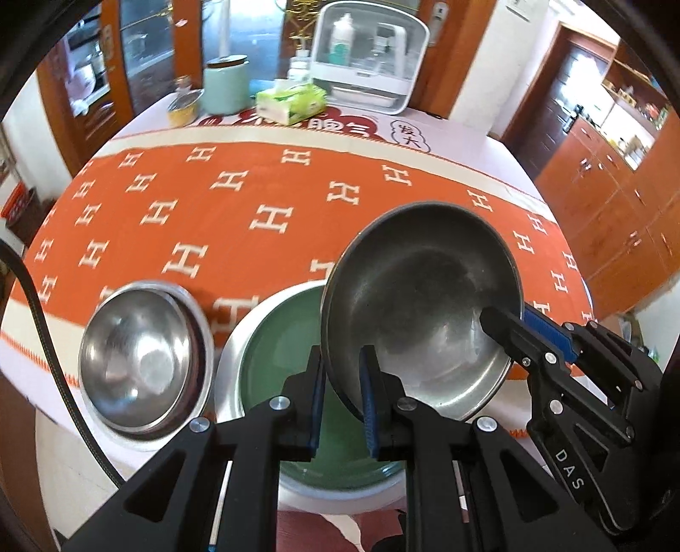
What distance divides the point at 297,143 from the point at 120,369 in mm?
431

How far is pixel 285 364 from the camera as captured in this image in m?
0.207

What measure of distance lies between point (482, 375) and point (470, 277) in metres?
0.057

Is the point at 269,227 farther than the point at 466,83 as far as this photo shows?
No

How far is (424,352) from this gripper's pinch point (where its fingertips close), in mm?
49

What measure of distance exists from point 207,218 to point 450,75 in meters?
0.742

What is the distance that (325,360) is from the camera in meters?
0.107

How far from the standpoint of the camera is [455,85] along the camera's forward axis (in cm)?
53.6

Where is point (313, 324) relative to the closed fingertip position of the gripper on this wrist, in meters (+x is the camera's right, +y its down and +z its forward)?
(-0.021, -0.003, 0.092)

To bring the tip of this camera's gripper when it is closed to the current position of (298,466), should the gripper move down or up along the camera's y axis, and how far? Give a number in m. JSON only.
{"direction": "down", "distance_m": 0.108}

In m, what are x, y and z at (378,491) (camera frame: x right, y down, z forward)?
(0.035, 0.175, 0.173)

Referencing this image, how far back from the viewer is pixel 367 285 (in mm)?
133

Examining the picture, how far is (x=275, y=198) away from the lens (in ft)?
1.104

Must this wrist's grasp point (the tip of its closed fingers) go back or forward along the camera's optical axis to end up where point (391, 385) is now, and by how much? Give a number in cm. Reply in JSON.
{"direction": "back", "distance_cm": 4.0}

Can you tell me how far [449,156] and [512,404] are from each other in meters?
0.503

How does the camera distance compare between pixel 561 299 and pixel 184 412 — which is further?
pixel 561 299

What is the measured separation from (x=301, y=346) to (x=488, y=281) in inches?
6.02

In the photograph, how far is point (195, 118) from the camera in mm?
432

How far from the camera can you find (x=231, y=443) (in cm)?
6.4

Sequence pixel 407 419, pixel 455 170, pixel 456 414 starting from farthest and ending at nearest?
1. pixel 455 170
2. pixel 456 414
3. pixel 407 419

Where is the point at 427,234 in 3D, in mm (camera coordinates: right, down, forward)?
(47, -29, 132)

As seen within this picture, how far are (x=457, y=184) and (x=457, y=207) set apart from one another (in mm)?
391

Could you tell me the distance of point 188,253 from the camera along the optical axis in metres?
0.274

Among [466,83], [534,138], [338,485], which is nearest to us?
[338,485]

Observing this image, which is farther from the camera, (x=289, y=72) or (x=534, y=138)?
(x=534, y=138)

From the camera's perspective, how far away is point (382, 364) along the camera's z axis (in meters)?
0.132

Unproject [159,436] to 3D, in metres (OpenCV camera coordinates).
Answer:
(-0.135, 0.112, 0.139)
